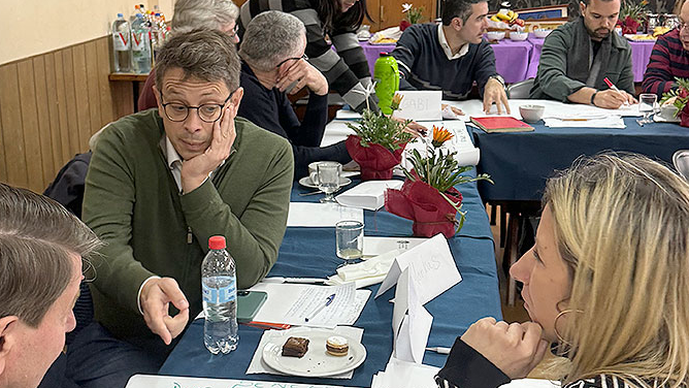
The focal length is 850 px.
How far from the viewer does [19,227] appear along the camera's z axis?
0.97m

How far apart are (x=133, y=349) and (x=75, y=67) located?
3105mm

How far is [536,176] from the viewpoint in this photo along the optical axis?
4054 mm

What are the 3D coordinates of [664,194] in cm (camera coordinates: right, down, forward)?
(41, 0, 112)

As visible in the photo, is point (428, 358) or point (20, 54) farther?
point (20, 54)

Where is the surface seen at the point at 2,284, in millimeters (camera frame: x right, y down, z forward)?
(-383, 101, 930)

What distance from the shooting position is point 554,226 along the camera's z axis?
120 cm

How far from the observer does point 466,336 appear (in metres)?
1.29

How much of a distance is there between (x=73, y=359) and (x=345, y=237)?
2.51 feet

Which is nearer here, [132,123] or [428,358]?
[428,358]

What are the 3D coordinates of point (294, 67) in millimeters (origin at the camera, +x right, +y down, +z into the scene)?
(-191, -478, 3231)

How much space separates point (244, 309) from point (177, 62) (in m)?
0.68

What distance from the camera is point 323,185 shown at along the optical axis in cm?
286

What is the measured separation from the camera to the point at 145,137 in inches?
88.0

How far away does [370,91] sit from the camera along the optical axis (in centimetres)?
440

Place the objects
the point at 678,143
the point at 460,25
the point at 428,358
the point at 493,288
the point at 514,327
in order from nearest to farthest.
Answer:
the point at 514,327, the point at 428,358, the point at 493,288, the point at 678,143, the point at 460,25

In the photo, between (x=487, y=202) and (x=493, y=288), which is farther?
(x=487, y=202)

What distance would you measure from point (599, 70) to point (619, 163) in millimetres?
4179

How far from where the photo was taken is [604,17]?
497cm

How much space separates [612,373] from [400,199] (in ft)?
4.87

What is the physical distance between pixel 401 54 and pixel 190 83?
9.50 ft

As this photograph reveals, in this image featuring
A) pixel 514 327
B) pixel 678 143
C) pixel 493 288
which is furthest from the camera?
pixel 678 143

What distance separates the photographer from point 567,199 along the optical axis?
45.9 inches
